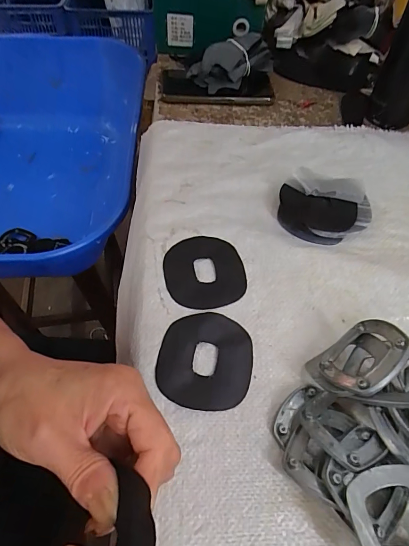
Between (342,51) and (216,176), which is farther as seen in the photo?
(342,51)

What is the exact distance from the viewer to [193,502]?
0.804ft

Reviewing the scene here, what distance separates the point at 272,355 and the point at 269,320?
0.111ft

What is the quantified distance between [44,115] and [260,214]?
2.332 feet

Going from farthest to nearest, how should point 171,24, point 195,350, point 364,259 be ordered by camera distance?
point 171,24 → point 364,259 → point 195,350

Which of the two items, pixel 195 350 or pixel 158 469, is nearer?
pixel 158 469

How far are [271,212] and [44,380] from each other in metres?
0.296

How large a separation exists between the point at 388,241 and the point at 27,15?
1853 mm

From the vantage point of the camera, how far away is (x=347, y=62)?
61.6 centimetres

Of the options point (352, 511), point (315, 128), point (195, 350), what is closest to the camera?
point (352, 511)

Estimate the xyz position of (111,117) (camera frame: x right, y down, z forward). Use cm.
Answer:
(-21.1, -35.2, 82.5)

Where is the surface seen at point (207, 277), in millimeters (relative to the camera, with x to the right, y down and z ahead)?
(2, 5, 348)

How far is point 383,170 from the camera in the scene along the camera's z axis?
45.9 cm

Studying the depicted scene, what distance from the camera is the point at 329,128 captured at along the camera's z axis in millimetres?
502

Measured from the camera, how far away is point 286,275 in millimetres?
358

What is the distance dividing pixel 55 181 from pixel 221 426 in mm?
700

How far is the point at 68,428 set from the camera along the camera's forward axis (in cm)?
18.2

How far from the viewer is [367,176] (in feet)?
1.468

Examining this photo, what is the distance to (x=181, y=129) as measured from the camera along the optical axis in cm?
47.3

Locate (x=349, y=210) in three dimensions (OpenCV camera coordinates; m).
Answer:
(0.157, -0.068, 0.393)

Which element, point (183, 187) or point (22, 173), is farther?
point (22, 173)

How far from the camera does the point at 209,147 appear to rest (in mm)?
466

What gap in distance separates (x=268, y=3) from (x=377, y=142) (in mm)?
323
